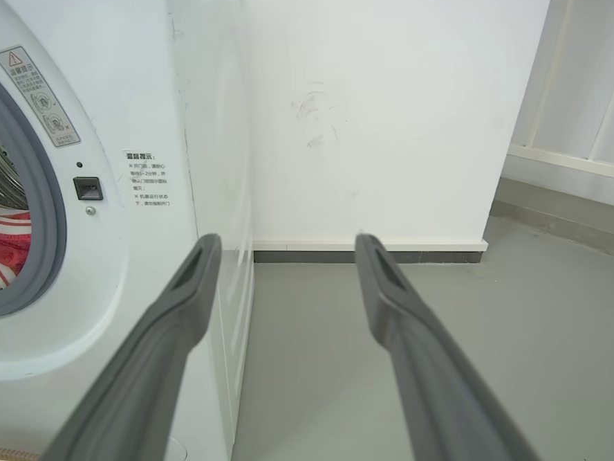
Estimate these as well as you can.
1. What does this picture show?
Two grey gripper fingers point towards a scuffed white wall and a grey floor, with a white front-loading laundry machine holding red and white fabric on the left.
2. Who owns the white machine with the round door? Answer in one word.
Unknown
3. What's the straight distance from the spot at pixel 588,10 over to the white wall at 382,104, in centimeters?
90.6
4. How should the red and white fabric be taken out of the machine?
Make sure the machine has stopped, then grip a loose fold and pull it out gently so it doesn't snag on the door rim.
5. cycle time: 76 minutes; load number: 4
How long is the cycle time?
The cycle time is 76 minutes.
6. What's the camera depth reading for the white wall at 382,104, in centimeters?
85.4
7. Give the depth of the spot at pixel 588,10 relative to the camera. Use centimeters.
112.7
